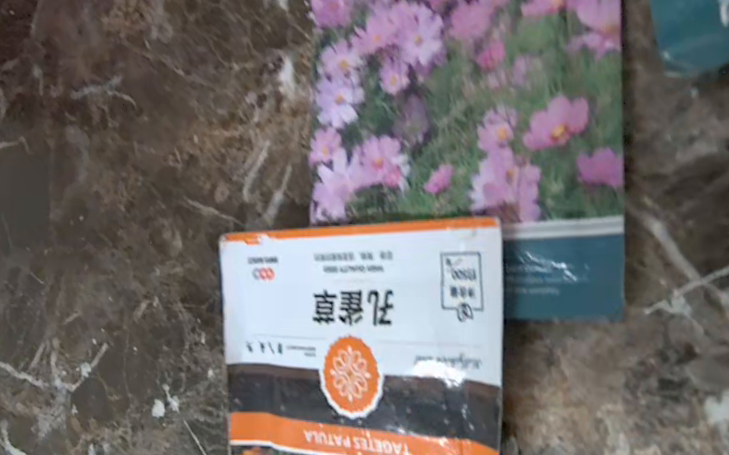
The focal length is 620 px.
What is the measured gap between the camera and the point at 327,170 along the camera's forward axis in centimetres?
21.1

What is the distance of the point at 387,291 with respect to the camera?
19.0 centimetres

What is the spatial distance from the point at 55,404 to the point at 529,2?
309 millimetres

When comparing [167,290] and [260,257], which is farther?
[167,290]

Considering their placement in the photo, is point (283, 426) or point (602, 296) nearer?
point (602, 296)

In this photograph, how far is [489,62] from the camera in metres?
0.18

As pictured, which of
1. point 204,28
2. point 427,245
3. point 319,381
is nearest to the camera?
point 427,245

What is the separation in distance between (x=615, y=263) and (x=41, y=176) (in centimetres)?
32.0

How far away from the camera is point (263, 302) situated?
0.23m

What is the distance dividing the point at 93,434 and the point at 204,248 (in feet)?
0.40

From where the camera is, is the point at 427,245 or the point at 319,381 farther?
the point at 319,381

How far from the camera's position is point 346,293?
201 millimetres

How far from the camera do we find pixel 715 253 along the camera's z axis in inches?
5.38

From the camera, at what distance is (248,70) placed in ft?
0.86

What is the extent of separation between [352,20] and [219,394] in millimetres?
146

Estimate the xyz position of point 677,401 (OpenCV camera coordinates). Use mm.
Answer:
(78, 40, 139)

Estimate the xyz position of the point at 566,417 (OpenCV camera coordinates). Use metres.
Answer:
(0.056, 0.049, 0.159)

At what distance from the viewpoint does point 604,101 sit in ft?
0.51

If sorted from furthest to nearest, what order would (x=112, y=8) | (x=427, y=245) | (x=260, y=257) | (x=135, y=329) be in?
(x=112, y=8) > (x=135, y=329) > (x=260, y=257) > (x=427, y=245)

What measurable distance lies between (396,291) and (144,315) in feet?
0.51

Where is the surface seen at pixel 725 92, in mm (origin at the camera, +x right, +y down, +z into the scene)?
(87, -31, 139)

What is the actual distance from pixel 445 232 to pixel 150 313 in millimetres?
172

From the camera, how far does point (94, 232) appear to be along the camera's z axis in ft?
1.09
